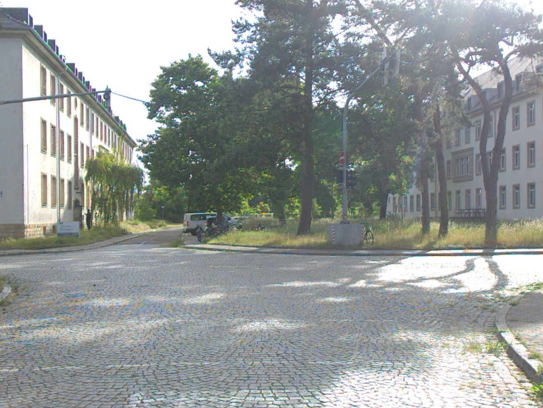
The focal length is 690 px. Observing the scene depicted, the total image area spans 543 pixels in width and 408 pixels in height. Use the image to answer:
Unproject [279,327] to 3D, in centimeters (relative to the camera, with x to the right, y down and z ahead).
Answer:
(11, 160, 932)

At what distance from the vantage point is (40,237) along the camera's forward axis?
142ft

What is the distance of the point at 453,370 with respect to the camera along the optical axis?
703cm

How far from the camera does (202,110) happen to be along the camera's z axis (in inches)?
2128

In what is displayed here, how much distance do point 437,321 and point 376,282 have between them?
18.6 ft

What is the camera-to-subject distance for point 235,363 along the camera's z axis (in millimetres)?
7156

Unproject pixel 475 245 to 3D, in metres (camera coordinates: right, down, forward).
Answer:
(8.90, 1.73, 29.97)

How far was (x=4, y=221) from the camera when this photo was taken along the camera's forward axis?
40718 millimetres

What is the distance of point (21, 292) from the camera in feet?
46.7

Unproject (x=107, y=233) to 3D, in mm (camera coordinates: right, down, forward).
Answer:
(-11935, 2034, 49776)

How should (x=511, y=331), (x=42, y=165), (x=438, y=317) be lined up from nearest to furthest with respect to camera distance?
(x=511, y=331)
(x=438, y=317)
(x=42, y=165)

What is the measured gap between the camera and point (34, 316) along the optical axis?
10.9 m

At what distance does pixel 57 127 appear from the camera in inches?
1984

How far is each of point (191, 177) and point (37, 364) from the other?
4309cm

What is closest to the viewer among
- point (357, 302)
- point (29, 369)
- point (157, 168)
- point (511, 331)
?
point (29, 369)

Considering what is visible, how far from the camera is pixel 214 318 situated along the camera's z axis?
10011 mm

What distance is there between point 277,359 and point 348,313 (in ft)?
12.3

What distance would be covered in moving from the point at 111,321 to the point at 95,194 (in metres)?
52.0

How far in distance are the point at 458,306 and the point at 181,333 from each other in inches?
210

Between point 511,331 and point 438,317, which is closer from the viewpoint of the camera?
point 511,331

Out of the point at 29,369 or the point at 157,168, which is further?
the point at 157,168

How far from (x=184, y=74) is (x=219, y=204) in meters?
9.66

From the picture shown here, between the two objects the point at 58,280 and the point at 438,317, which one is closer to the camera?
the point at 438,317
